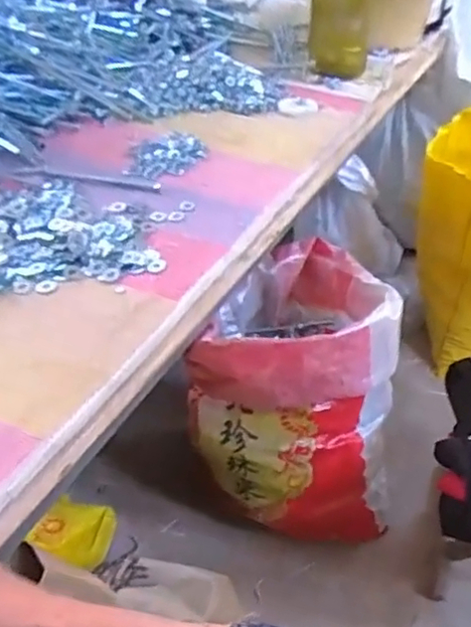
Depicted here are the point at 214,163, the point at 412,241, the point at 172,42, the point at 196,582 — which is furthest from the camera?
the point at 412,241

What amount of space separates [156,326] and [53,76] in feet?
1.734

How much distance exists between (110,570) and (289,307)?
48.0 cm

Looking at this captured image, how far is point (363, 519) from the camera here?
924 millimetres

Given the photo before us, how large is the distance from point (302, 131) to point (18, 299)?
1.536ft

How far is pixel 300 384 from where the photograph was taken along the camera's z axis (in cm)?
76.6

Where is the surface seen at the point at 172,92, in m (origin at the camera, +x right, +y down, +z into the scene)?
(-0.082, -0.313, 1.040)

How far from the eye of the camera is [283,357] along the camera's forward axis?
29.48 inches

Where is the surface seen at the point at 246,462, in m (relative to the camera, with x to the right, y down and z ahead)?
(0.017, 0.210, 0.862)

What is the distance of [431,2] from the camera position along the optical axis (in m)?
1.188

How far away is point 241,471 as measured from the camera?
877mm

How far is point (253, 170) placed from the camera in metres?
0.900

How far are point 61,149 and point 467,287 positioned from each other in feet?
2.394

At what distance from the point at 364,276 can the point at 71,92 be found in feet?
1.610

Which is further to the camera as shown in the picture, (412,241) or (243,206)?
(412,241)

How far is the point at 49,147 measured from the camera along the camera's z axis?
3.104ft

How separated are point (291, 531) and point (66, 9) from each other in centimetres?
84.6

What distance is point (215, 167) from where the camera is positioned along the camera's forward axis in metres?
0.903

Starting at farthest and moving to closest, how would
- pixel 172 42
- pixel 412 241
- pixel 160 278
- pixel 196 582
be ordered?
pixel 412 241 → pixel 172 42 → pixel 196 582 → pixel 160 278

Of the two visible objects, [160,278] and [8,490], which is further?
[160,278]

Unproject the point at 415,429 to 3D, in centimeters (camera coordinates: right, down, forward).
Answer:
(35.1, 22.4, 115.8)

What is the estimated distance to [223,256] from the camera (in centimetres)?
73.0

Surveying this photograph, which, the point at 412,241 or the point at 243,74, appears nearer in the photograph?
the point at 243,74
